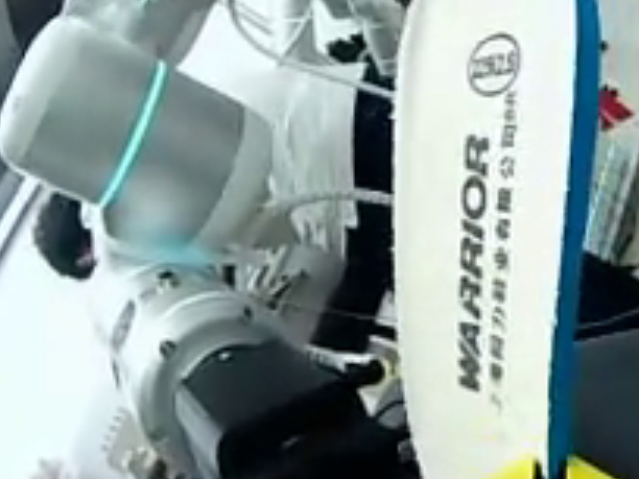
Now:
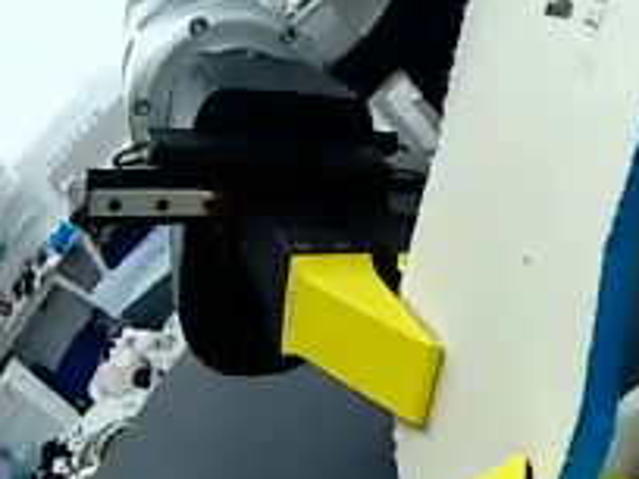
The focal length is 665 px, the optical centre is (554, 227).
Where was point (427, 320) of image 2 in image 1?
out of view
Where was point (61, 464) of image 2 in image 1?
out of view
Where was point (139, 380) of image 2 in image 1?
out of view
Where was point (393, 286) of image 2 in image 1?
out of view
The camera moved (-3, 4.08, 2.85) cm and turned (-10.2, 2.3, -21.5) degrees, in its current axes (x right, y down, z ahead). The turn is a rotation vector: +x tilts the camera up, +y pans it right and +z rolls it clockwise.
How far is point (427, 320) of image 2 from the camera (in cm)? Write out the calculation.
Same point in image 1: out of view, so can't triangulate
Depth ≈ 13.6 cm
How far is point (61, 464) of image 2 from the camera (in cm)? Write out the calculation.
Same point in image 1: out of view, so can't triangulate
Depth ≈ 116.8 cm
